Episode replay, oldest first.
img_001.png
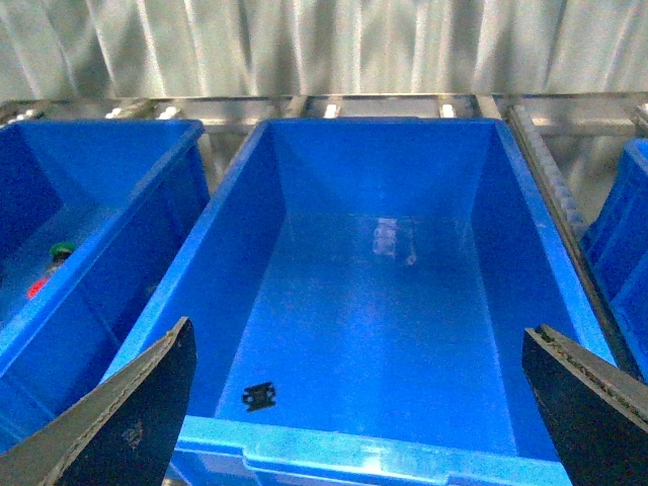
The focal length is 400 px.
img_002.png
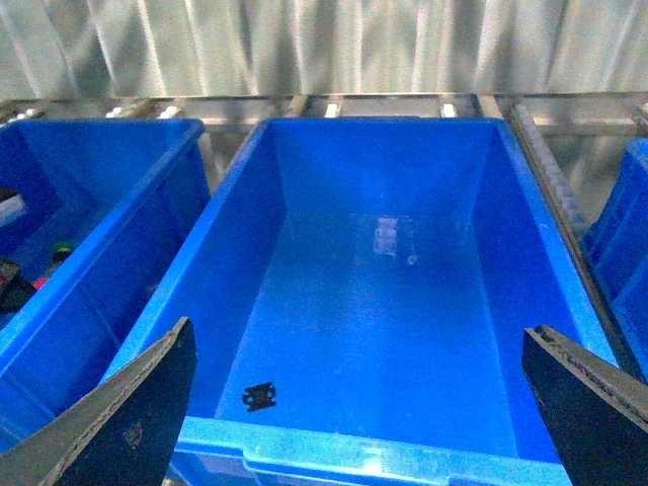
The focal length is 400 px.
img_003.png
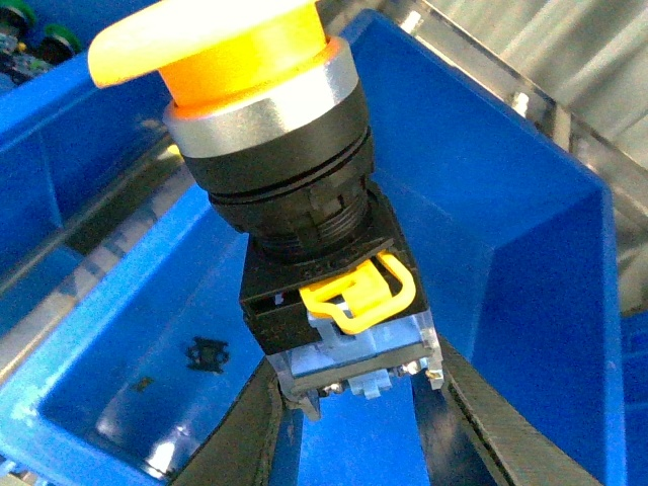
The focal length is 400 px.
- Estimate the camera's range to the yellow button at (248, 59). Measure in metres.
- About 0.056m.
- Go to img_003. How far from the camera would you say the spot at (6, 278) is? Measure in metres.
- About 0.329m.
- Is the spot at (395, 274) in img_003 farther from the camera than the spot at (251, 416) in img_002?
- No.
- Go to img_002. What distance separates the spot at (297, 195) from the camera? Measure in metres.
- About 0.714m.
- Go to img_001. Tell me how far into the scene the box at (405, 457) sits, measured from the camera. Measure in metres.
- About 0.228m.
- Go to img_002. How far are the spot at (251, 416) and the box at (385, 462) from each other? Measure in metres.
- About 0.244m.
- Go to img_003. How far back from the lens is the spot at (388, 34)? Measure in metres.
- About 0.431m.
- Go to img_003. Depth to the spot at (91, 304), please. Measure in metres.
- About 0.195m.
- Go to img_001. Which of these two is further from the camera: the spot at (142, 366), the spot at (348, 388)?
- The spot at (348, 388).
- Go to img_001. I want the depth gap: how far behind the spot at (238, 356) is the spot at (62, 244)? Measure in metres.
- About 0.181m.
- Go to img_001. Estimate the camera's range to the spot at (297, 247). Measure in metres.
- About 0.667m.
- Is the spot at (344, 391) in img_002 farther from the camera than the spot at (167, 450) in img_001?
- Yes.
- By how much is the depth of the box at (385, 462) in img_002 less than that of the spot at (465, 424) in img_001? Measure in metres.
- 0.194m.
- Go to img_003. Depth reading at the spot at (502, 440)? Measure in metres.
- About 0.063m.
